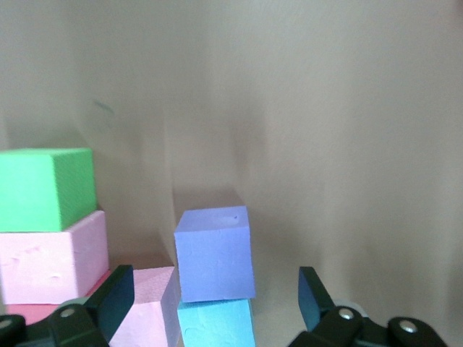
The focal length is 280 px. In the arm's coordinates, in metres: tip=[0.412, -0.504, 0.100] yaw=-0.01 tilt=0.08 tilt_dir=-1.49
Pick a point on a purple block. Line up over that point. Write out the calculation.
Purple block: at (213, 236)
Spot straight below the gripper: (219, 250)
Error right in the picture ~ -0.004 m
Error up in the picture ~ 0.011 m
Picture right, in the arm's axes = (cos(yaw), sin(yaw)) = (cos(-0.01), sin(-0.01)) = (1.000, -0.010)
Picture up, in the arm's axes = (-sin(yaw), cos(yaw)) = (0.010, 1.000)
Move = error right * picture right + error up * picture up = -0.004 * (1.000, -0.010) + 0.011 * (0.010, 1.000) = (-0.004, 0.011) m
Target = tip + move = (0.412, -0.504) + (-0.004, 0.011) = (0.408, -0.493) m
Length of the move = sqrt((-0.004)**2 + 0.011**2) = 0.012 m
Lined up already (within 0.02 m)? 0.012 < 0.02, so yes
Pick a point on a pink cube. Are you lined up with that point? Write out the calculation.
Pink cube: at (47, 267)
Spot straight below the gripper: (219, 250)
Error right in the picture ~ -0.134 m
Error up in the picture ~ -0.014 m
Picture right, in the arm's axes = (cos(yaw), sin(yaw)) = (cos(-0.01), sin(-0.01)) = (1.000, -0.010)
Picture up, in the arm's axes = (-sin(yaw), cos(yaw)) = (0.010, 1.000)
Move = error right * picture right + error up * picture up = -0.134 * (1.000, -0.010) + (-0.014) * (0.010, 1.000) = (-0.134, -0.013) m
Target = tip + move = (0.412, -0.504) + (-0.134, -0.013) = (0.278, -0.517) m
Length of the move = sqrt((-0.134)**2 + (-0.013)**2) = 0.135 m
Lined up (within 0.02 m)? 0.135 >= 0.02, so no
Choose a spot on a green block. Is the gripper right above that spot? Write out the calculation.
Green block: at (47, 184)
Spot straight below the gripper: (219, 250)
Error right in the picture ~ -0.127 m
Error up in the picture ~ 0.052 m
Picture right, in the arm's axes = (cos(yaw), sin(yaw)) = (cos(-0.01), sin(-0.01)) = (1.000, -0.010)
Picture up, in the arm's axes = (-sin(yaw), cos(yaw)) = (0.010, 1.000)
Move = error right * picture right + error up * picture up = -0.127 * (1.000, -0.010) + 0.052 * (0.010, 1.000) = (-0.126, 0.053) m
Target = tip + move = (0.412, -0.504) + (-0.126, 0.053) = (0.286, -0.451) m
Length of the move = sqrt((-0.126)**2 + 0.053**2) = 0.137 m
Lined up (within 0.02 m)? 0.137 >= 0.02, so no
